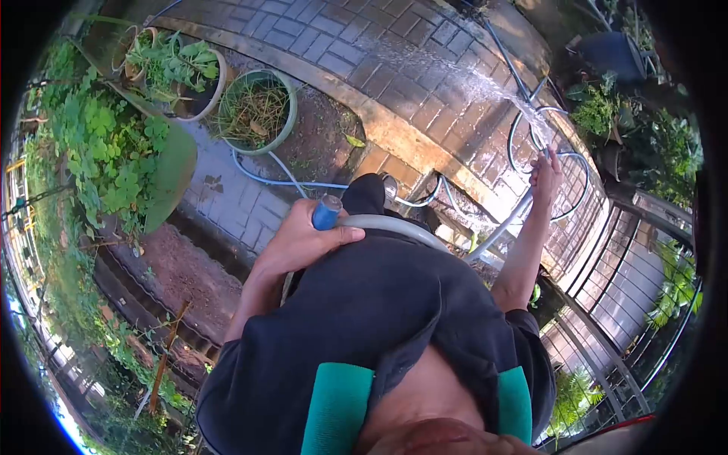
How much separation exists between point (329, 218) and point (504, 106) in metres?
1.342

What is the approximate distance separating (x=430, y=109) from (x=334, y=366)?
1250 millimetres

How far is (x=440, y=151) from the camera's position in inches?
45.24

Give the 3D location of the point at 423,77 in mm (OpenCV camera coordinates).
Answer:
(349, -755, 996)

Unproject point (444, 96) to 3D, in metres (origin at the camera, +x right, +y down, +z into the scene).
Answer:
(0.471, -0.672, 1.039)

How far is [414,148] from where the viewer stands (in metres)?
1.160

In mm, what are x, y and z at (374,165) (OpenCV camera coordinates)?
(99, -304, 1201)

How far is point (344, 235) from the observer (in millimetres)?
274

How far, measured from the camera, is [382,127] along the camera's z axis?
3.690ft

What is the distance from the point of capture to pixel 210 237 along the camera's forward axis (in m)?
1.356

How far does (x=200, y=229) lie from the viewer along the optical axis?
136.8cm

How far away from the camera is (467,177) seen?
46.75 inches

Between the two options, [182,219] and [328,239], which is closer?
[328,239]

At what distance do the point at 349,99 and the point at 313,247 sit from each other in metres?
1.042

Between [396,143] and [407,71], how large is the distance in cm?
40.4

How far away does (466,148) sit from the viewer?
1.130 meters

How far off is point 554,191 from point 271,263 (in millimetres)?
521

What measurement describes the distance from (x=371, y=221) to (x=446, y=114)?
1088 millimetres

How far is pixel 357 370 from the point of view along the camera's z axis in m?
0.128
